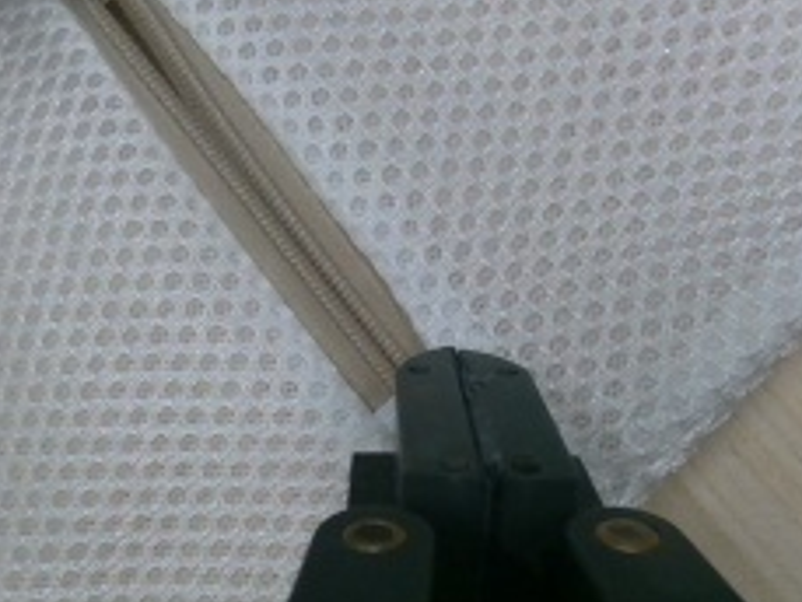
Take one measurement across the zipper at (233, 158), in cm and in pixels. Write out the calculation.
Actual size ≈ 1.4 cm
Edges: (200, 184), (267, 134)
Size in pixels = √((267 - 200)² + (184 - 134)²) = 84 px
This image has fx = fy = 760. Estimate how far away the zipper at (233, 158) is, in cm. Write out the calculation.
Depth = focal length × actual size / size in pixels = 760 × 1.4 / 84 = 12.7 cm
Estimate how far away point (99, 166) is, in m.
0.13
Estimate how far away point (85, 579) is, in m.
0.12
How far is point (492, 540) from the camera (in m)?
0.07
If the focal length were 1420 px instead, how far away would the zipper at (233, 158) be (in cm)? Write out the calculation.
Depth = focal length × actual size / size in pixels = 1420 × 1.4 / 84 = 23.7 cm
